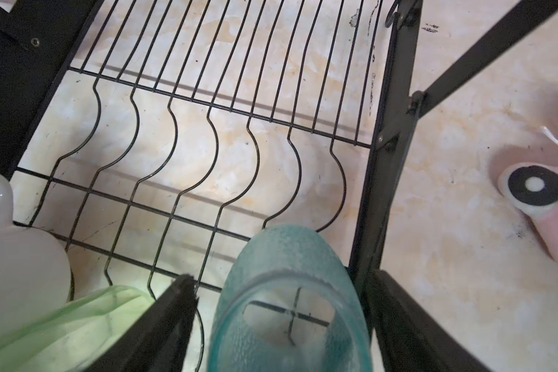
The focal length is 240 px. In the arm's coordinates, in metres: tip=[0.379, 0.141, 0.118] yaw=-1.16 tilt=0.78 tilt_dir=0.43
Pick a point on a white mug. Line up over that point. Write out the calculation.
White mug: pixel (4, 264)
Going straight down, the gripper lands at: (282, 270)
Gap right in the picture ≈ -0.155 m
Gap up in the picture ≈ 0.005 m
Picture right, in the arm's axes = (cos(yaw), sin(yaw)) = (cos(-1.16), sin(-1.16)) = (0.399, -0.917)
Picture up, in the arm's axes = (-sin(yaw), cos(yaw)) = (0.917, 0.399)
Move = gap right × picture right + gap up × picture up = -0.155 × (0.399, -0.917) + 0.005 × (0.917, 0.399) = (-0.057, 0.144) m
Target = tip + move = (0.379, 0.141) + (-0.057, 0.144) = (0.322, 0.285) m
Distance to move = √((-0.057)² + 0.144²) = 0.155 m
Lined up before the move (within 0.02 m)? 0.155 ≥ 0.02, so no
